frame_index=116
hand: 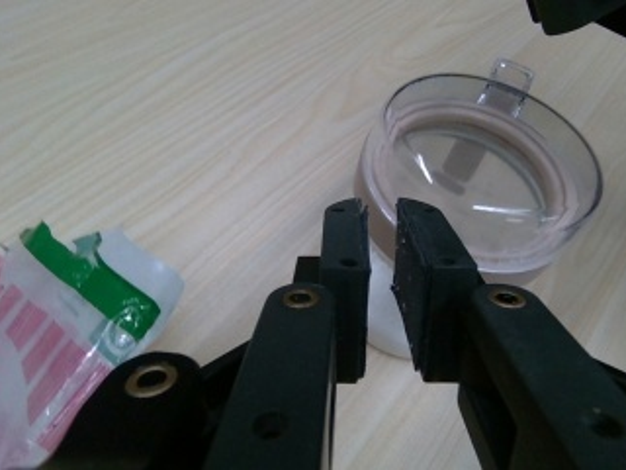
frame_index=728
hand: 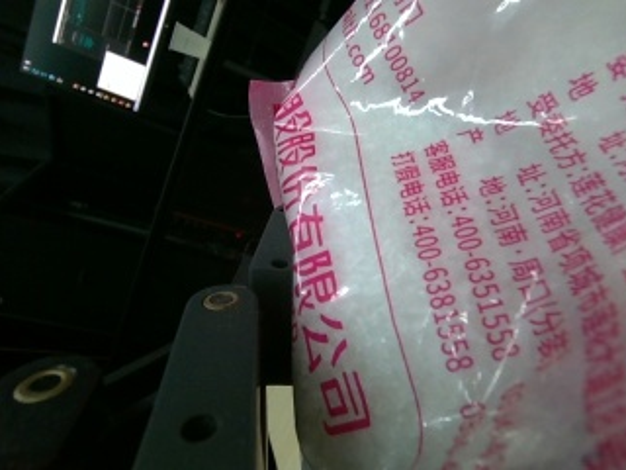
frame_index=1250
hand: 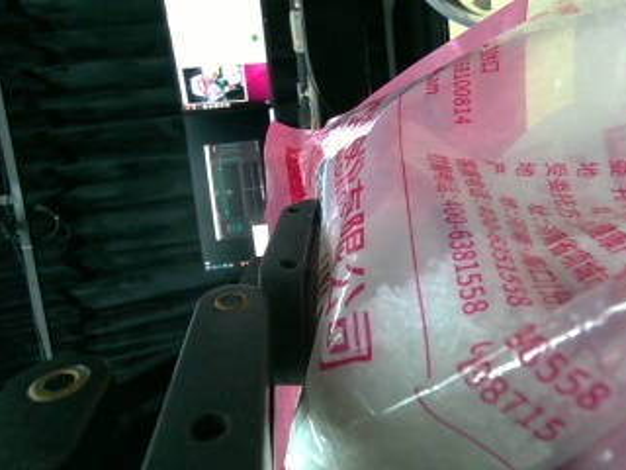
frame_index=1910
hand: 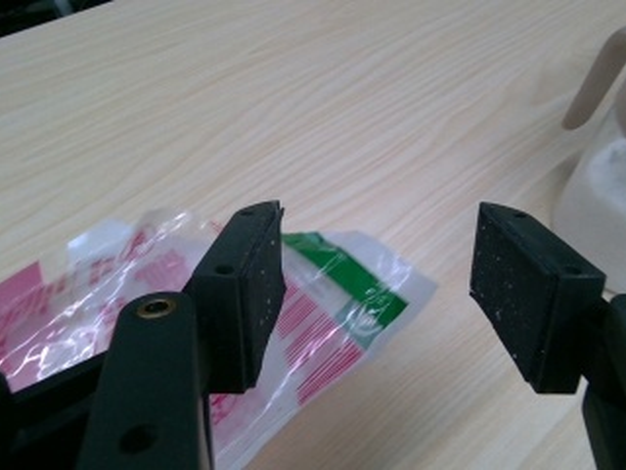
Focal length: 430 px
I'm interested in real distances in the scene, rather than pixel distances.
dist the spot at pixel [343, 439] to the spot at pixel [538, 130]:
230 mm.
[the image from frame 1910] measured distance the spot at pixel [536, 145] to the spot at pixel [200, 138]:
223 mm.
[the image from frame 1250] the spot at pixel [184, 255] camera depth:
2887 mm.
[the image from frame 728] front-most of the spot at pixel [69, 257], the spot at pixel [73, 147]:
The spot at pixel [69, 257].
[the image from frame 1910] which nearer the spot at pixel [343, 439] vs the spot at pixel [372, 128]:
The spot at pixel [343, 439].
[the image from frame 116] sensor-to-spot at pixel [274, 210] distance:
247 mm.
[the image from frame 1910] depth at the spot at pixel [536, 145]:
263 mm.
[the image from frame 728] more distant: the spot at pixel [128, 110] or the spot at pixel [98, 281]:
The spot at pixel [128, 110].
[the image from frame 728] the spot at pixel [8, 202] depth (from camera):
1769 mm.
